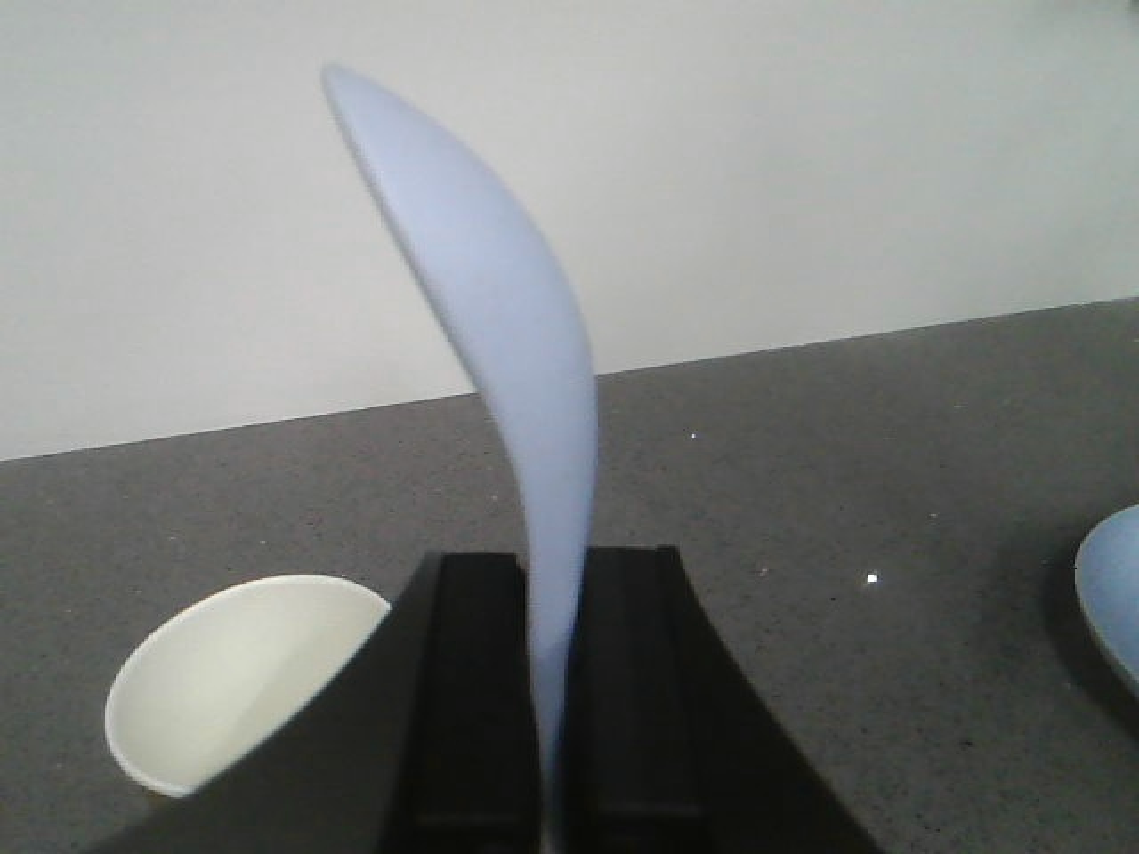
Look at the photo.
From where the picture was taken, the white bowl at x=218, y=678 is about 310 mm away.
